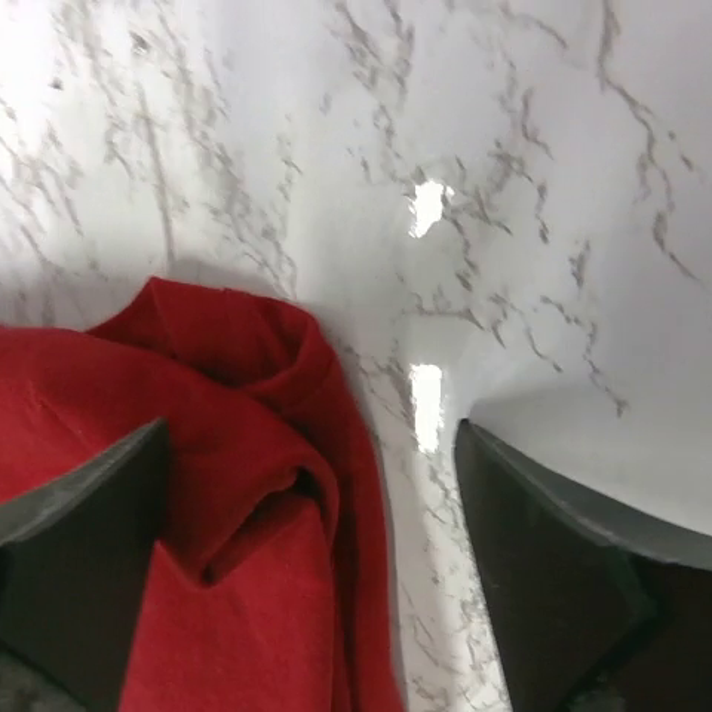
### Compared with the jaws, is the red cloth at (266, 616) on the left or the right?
Left.

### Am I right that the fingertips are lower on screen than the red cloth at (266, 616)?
No.

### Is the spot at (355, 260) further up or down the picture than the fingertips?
Up.

